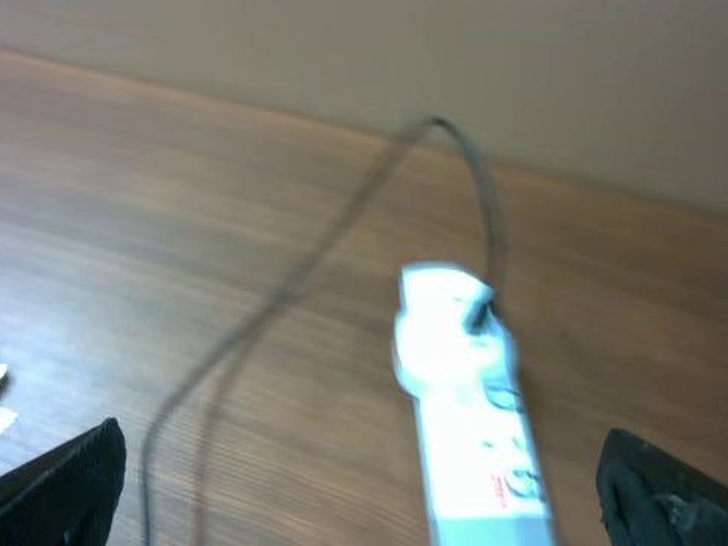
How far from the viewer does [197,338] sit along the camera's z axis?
35.5 centimetres

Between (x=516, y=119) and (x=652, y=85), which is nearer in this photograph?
(x=652, y=85)

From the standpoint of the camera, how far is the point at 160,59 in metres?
0.533

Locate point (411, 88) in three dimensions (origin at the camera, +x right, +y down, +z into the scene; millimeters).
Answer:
(46, -178, 474)

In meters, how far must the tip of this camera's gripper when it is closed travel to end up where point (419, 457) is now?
0.236

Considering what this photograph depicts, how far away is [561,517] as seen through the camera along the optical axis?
295mm

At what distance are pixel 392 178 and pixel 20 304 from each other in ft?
1.070

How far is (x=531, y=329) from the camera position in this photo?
0.376 meters

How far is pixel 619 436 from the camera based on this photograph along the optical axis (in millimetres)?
89

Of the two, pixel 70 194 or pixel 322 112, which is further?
pixel 322 112

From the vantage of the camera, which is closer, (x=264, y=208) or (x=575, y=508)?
(x=575, y=508)

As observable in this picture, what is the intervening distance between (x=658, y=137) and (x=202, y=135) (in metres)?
0.434

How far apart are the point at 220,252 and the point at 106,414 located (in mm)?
149

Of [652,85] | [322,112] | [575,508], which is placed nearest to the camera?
[575,508]

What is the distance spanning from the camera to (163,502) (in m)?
0.287

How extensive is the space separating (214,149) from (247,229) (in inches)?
4.59

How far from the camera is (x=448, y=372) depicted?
290 mm

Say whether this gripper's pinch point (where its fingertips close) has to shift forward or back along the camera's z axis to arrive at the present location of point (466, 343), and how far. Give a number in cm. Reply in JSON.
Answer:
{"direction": "forward", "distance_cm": 20.3}

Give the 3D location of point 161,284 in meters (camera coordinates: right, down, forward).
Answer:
(-0.158, 0.009, 0.383)

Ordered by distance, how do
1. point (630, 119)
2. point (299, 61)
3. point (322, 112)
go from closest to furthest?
point (630, 119) < point (299, 61) < point (322, 112)

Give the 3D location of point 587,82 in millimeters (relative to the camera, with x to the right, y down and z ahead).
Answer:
(193, -164, 422)

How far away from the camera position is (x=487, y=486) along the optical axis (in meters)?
0.279

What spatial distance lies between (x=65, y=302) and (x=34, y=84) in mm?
320

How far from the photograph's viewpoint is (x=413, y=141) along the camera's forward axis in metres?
0.510

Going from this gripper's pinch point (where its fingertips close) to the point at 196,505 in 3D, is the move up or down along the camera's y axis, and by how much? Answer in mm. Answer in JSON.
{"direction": "down", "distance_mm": 102}

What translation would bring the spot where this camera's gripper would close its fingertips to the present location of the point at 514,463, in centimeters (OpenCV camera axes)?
(9.0, 7.8, 19.5)

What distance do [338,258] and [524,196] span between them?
0.193 m
